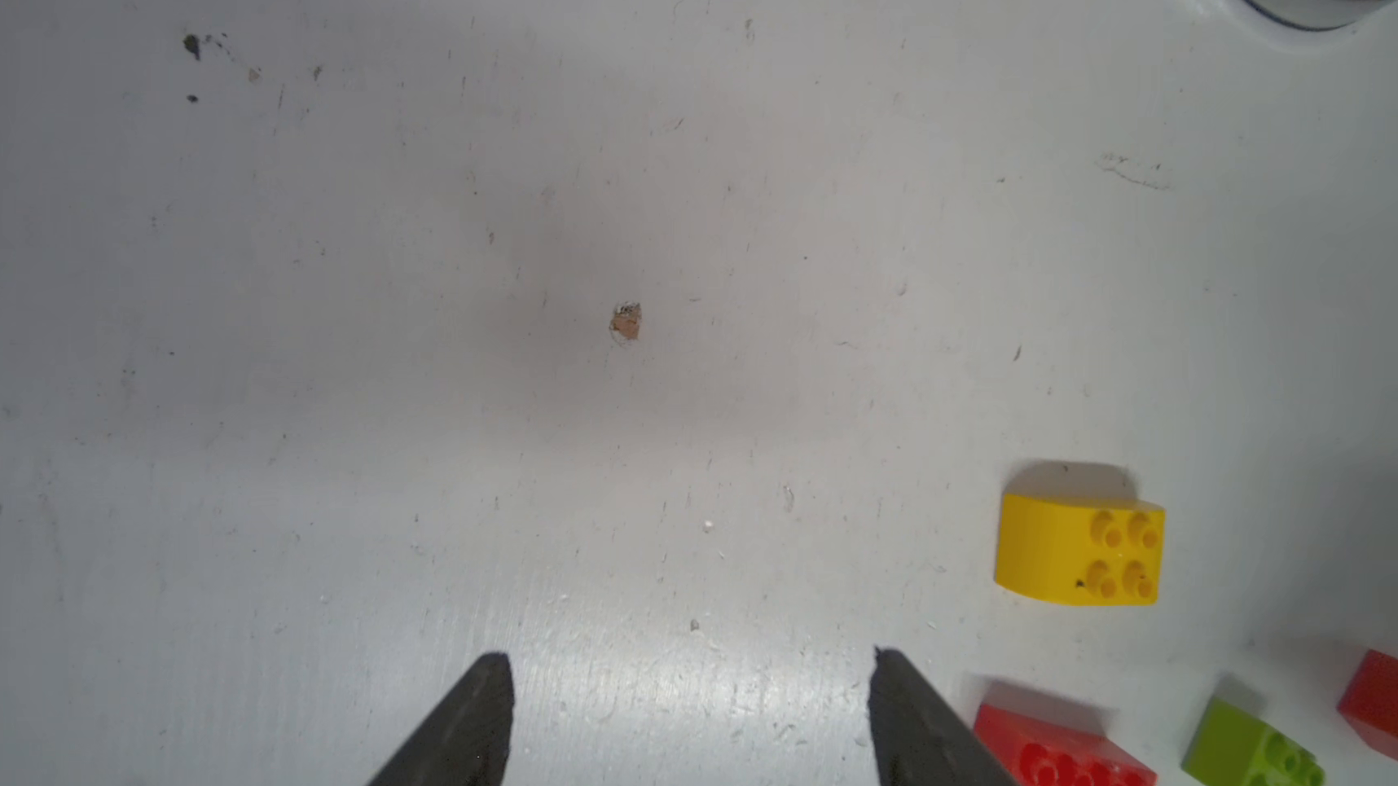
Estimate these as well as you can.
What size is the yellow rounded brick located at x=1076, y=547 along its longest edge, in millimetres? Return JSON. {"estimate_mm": 58}
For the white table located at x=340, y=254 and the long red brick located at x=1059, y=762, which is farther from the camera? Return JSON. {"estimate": "long red brick"}
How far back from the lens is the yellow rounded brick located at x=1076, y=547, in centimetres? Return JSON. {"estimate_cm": 18.8}
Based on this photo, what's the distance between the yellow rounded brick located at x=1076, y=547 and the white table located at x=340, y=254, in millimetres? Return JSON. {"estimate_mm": 251}
